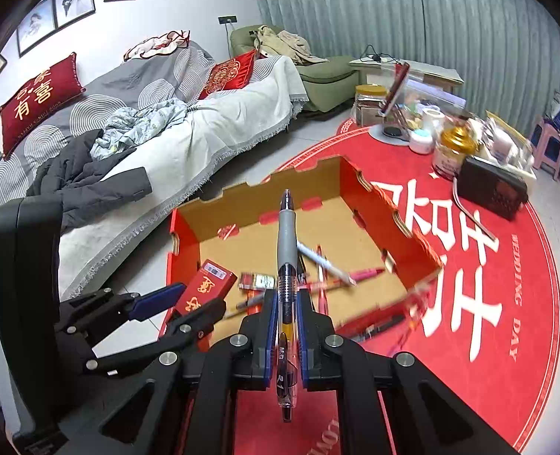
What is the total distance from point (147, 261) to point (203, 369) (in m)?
1.12

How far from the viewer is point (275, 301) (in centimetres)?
10.6

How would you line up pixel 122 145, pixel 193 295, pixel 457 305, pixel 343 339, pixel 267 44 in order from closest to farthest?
pixel 343 339 → pixel 193 295 → pixel 457 305 → pixel 122 145 → pixel 267 44

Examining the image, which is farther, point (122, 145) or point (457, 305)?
point (122, 145)

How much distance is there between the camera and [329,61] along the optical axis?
165.3 cm

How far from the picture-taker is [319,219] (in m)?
0.38

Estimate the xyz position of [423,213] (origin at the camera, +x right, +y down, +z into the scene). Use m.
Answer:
(0.254, -0.027, 0.349)

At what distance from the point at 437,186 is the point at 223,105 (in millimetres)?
1045

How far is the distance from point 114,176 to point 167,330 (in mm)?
851

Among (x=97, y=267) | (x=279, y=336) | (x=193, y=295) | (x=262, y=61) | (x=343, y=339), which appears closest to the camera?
(x=343, y=339)

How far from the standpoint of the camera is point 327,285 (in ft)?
0.92

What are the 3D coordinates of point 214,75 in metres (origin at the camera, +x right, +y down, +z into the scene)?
(-0.466, -1.064, 1.302)

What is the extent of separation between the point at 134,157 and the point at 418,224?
1.00 m

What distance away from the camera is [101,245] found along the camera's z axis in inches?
27.22

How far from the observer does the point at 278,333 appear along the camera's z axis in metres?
0.11

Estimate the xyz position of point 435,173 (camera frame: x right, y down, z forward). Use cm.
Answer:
(34.9, -12.7, 42.1)

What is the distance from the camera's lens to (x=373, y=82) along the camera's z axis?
1193mm

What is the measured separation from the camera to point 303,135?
5.237ft

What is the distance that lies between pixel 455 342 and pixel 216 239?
0.41 meters

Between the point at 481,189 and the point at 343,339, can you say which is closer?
the point at 343,339

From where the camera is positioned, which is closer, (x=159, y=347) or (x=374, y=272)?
(x=159, y=347)

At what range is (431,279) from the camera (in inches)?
7.16

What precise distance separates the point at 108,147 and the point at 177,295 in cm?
107.1
